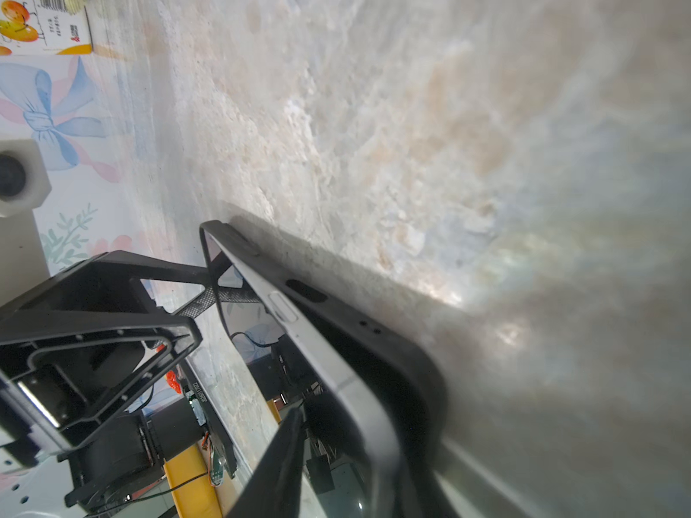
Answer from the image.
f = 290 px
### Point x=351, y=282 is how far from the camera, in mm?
94 mm.

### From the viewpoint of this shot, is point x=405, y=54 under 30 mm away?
No.

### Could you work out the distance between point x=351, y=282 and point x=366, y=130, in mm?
43 mm.

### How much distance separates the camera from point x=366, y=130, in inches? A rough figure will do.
3 in.

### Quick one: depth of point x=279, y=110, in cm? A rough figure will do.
10 cm.

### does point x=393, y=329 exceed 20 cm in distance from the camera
No.

